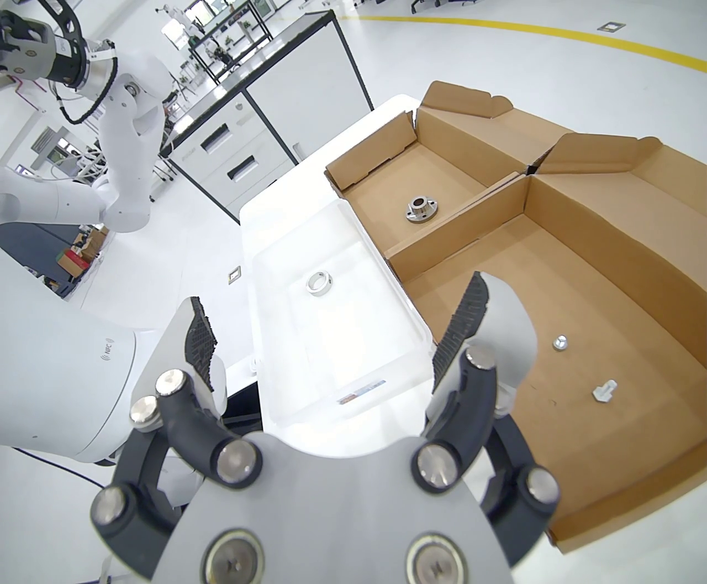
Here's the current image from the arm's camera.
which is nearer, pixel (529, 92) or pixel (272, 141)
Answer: Pixel (272, 141)
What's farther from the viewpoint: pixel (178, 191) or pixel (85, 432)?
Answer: Pixel (178, 191)
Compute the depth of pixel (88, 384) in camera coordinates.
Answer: 36.0 cm
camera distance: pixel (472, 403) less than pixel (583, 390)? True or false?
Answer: True
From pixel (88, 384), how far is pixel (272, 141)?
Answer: 93.8 cm
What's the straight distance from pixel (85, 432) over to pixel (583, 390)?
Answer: 61.4 cm
